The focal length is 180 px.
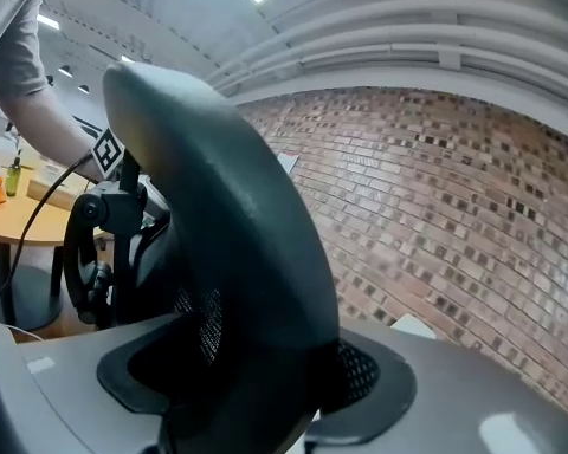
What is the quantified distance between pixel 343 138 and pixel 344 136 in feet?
0.07

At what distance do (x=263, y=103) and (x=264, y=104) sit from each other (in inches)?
2.09

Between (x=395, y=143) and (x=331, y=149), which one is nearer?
(x=395, y=143)

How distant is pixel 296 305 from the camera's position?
63 mm

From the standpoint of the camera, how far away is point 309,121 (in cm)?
135.8

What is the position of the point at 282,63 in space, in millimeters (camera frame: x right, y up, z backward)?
(52, 1655, -1452)

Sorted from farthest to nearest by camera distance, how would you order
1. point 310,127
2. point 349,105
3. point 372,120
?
1. point 310,127
2. point 349,105
3. point 372,120

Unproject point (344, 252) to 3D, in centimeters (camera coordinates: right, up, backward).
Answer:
(31.7, -13.0, -92.0)

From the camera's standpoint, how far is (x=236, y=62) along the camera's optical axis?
1.64m

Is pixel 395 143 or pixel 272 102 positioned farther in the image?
pixel 272 102

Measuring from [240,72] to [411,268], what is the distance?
8.741 feet

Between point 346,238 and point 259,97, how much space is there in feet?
6.95

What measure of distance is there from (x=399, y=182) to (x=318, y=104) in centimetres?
98.4

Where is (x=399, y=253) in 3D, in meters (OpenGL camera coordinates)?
(0.534, -0.119, -0.775)

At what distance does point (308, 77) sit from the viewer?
1563mm

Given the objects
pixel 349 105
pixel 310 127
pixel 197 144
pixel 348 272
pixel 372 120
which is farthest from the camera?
pixel 310 127

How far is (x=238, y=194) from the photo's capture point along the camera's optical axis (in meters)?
0.06

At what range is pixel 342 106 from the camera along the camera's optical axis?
3.980 ft

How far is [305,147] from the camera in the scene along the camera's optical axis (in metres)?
1.29

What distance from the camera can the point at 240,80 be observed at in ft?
6.61

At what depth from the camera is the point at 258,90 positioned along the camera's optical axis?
6.868 ft

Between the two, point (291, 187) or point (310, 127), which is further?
point (310, 127)

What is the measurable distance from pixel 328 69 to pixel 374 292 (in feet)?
6.36
